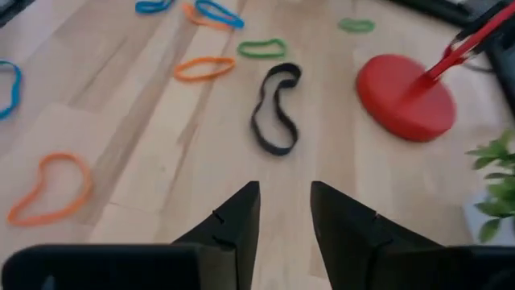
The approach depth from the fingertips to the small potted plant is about 0.104 m.
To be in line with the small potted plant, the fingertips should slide 0.200 m to the right.
